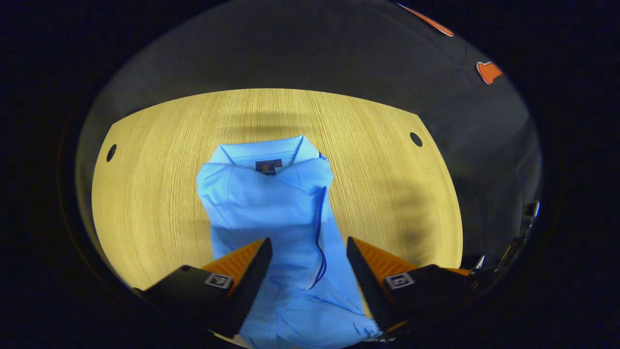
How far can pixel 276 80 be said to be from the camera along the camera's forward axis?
0.279 meters

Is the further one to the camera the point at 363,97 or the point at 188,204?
the point at 363,97

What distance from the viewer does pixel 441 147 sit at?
1.354 ft

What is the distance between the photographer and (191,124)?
0.755 feet

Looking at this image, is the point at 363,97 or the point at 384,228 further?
the point at 363,97

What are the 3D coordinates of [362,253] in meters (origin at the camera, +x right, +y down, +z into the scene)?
(0.044, 0.072, 0.112)

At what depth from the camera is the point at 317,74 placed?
27.2cm

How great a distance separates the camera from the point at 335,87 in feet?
1.056

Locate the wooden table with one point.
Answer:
(155, 184)

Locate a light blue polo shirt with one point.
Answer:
(271,203)

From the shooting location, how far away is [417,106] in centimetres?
38.1

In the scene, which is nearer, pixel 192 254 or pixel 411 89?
pixel 192 254

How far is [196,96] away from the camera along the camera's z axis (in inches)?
9.92

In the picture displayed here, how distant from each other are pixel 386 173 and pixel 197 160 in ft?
1.178

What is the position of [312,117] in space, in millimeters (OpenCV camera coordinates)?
(5, -143, 295)

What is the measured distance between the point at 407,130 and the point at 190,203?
0.564 m

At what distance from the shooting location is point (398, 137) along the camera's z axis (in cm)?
35.1

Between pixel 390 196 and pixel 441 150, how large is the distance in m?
0.382

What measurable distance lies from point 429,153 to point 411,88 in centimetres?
23.1
